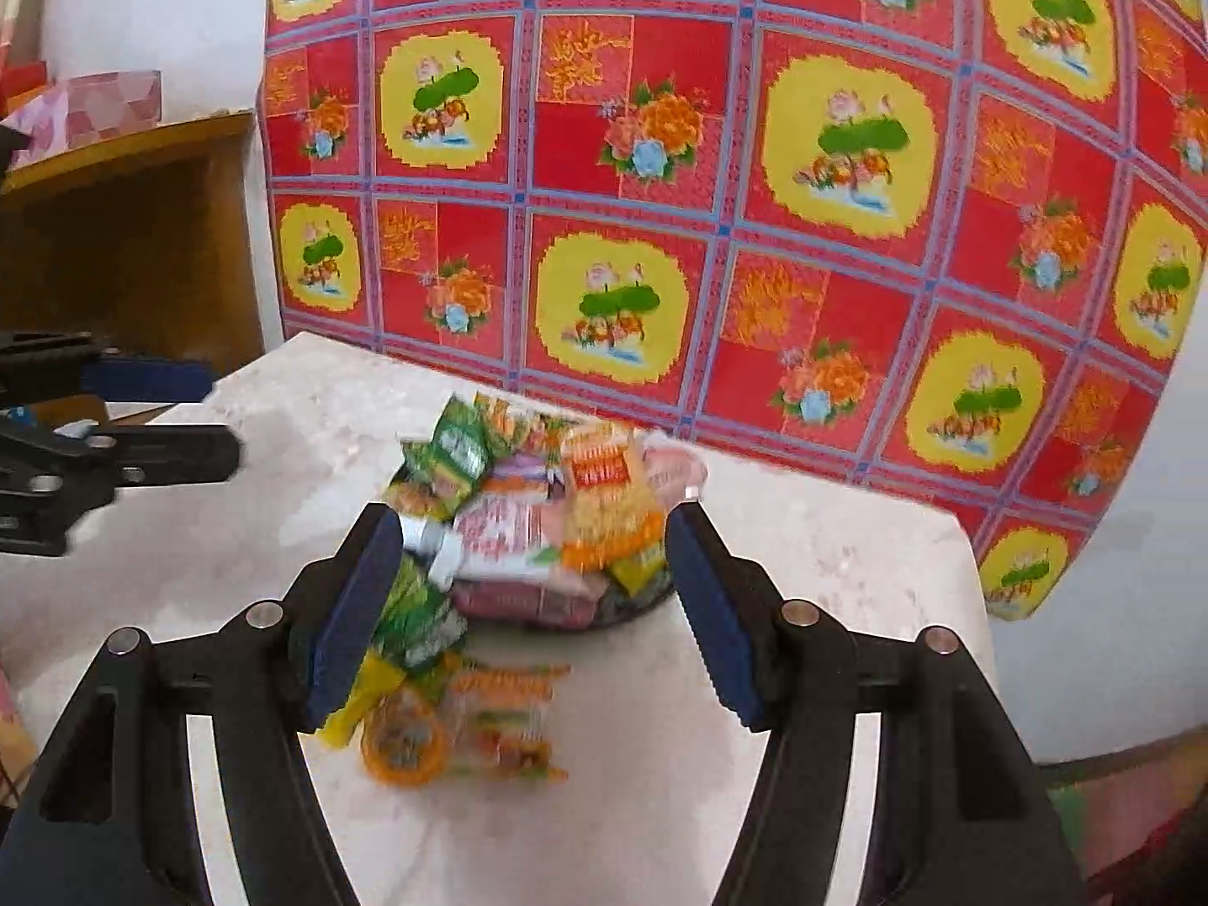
- If I'm facing the camera, should I look to my right or left of the green packet at pixel x=420, y=622 to find the orange rice cracker packet at pixel x=617, y=516?
= left
- If the green packet at pixel x=420, y=622 were pushed toward the right edge of the photo, would it get horizontally farther from the orange rice cracker packet at pixel x=617, y=516?
= no
